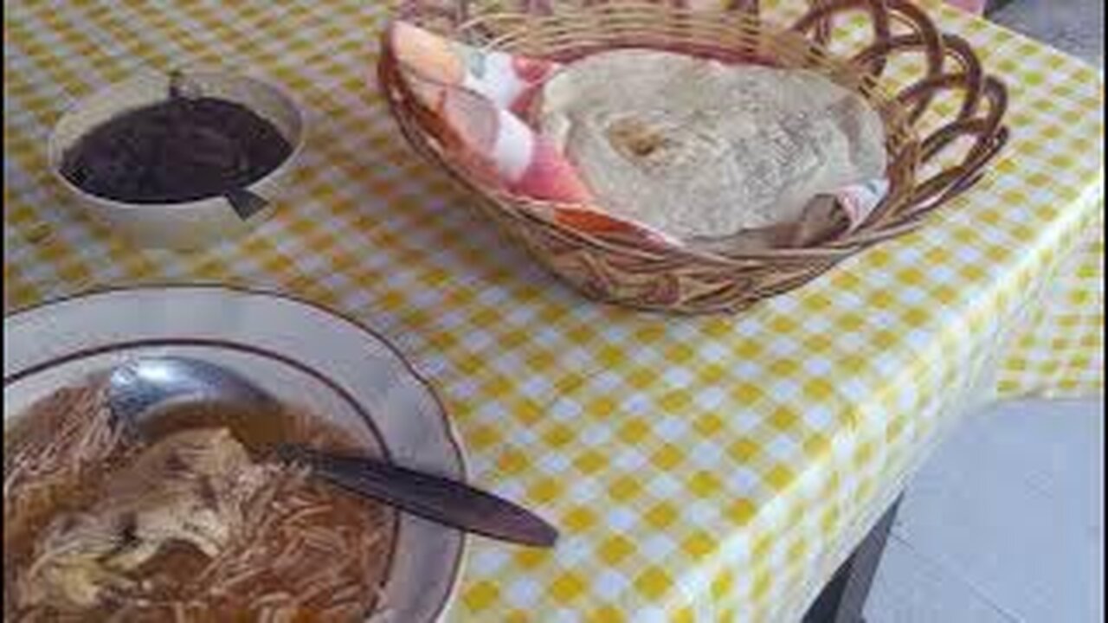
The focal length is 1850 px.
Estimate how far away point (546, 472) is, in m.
0.789
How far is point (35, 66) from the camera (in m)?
1.019
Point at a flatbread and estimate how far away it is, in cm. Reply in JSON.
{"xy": [707, 140], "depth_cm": 89.4}
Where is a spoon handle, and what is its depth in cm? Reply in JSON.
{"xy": [428, 496], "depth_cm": 71.8}
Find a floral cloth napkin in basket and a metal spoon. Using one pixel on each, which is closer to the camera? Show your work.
Floral cloth napkin in basket: at (535, 163), depth: about 83.5 cm
Metal spoon: at (347, 473), depth: about 73.4 cm
Compare the depths: 73.4 < 83.5
Closer to the camera: metal spoon
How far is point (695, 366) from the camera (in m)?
0.836
